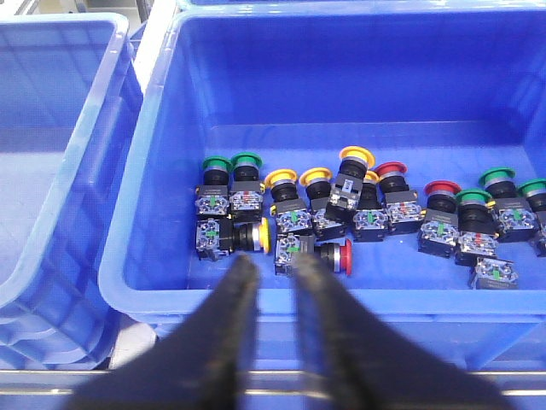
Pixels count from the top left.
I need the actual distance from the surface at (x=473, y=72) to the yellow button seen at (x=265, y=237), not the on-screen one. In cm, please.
30.1 cm.
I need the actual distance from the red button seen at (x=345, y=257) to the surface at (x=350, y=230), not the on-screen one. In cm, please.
4.6 cm.
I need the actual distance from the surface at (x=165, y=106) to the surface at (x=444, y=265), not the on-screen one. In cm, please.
31.2 cm.
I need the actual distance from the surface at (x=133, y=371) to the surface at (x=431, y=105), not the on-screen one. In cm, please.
52.4 cm.
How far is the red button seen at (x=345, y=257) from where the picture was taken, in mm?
409 mm.
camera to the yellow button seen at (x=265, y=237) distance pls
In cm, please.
42.2 cm.
